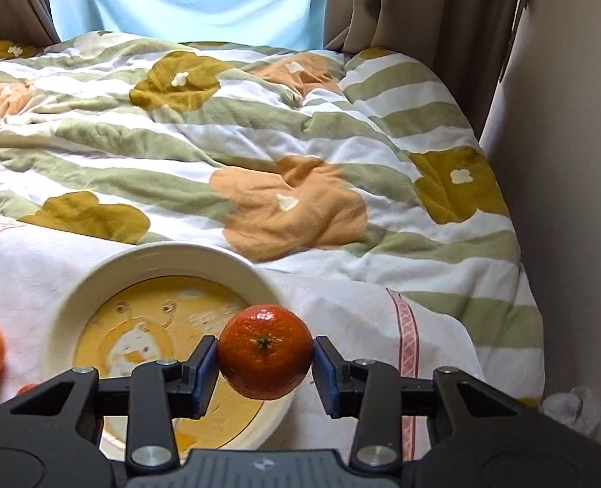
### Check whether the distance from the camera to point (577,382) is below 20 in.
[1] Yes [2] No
[2] No

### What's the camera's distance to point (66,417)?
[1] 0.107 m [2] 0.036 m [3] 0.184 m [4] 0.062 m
[4] 0.062 m

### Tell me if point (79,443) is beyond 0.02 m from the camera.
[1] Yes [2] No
[1] Yes

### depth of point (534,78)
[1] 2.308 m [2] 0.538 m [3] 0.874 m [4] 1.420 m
[3] 0.874 m

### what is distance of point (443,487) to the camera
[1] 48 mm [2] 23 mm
[1] 48 mm

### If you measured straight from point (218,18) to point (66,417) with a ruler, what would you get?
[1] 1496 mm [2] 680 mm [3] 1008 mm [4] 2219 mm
[1] 1496 mm

